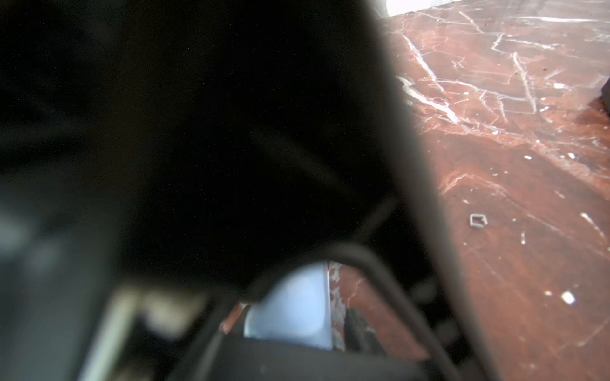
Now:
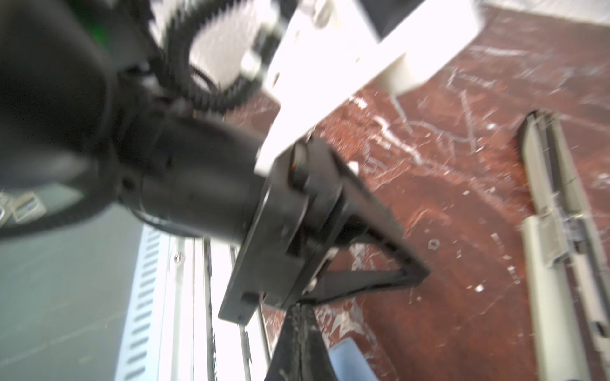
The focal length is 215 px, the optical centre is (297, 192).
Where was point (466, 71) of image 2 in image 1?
[516, 36]
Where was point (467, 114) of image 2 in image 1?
[522, 73]
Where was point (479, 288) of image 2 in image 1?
[568, 297]
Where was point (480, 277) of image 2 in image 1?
[566, 279]
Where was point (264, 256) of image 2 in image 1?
moved
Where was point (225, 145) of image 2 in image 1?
moved
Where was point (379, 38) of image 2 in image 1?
moved
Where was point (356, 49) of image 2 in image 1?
moved
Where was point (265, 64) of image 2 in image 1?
moved
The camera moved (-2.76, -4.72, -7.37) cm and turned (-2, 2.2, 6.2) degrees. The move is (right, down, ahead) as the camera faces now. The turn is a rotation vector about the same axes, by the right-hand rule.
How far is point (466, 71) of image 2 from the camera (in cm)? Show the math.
Same point in image 1: (516, 36)
Lens distortion: small, but non-square pixels can throw off triangulation
Depth by eye ≈ 37.7 cm
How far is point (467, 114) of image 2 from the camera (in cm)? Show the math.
Same point in image 1: (522, 73)
Lens distortion: small, but non-square pixels can throw off triangulation
Depth by eye ≈ 31.0 cm
